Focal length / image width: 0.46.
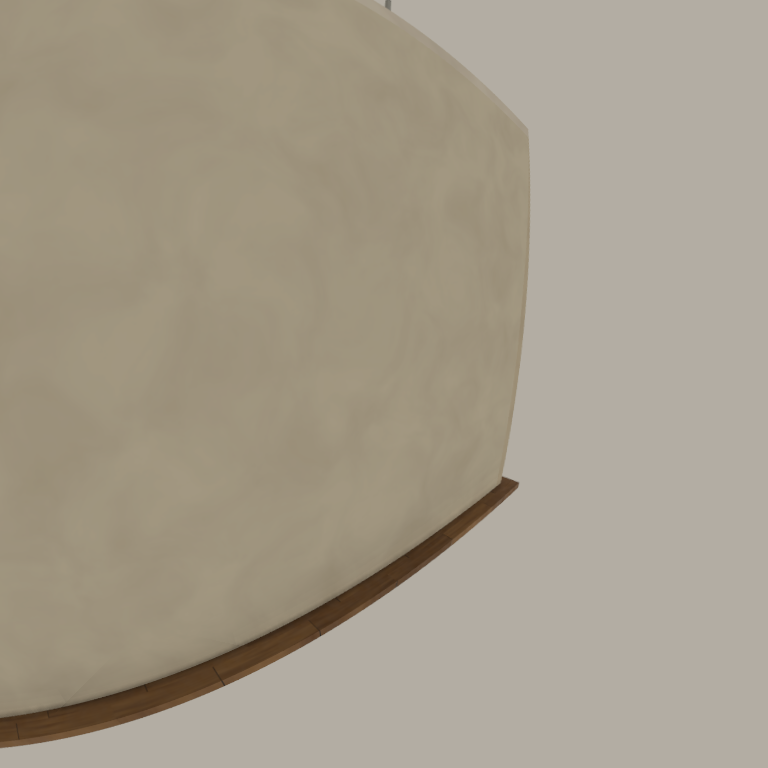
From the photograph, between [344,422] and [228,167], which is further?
[344,422]

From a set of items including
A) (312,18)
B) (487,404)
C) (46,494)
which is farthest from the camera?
(487,404)

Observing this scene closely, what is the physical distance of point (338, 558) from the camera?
4.712 ft

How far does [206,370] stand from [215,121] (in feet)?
2.342

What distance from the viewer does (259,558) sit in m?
1.125

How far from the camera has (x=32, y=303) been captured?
0.502m

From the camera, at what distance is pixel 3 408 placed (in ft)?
1.563

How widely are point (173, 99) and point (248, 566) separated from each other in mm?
1509

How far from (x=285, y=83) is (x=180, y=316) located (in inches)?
31.79

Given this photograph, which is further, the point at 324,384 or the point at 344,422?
the point at 344,422

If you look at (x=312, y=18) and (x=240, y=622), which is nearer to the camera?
(x=312, y=18)

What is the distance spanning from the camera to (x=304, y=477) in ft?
3.981

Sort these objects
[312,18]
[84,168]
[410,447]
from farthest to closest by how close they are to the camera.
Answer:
1. [410,447]
2. [312,18]
3. [84,168]

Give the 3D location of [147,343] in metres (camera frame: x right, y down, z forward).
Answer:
(-0.601, -0.103, 0.748)

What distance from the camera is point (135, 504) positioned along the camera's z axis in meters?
0.776

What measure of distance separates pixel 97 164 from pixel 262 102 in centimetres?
51.7

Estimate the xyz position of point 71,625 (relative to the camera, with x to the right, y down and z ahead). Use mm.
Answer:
(-993, 767, 598)

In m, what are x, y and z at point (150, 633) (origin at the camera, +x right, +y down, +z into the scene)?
(-0.819, 0.876, 0.815)

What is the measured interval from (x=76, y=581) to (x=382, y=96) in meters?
1.990

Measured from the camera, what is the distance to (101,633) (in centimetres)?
67.6

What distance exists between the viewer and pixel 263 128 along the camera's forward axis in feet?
2.643

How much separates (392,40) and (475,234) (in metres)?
1.077

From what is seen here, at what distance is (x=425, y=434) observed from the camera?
1705 millimetres
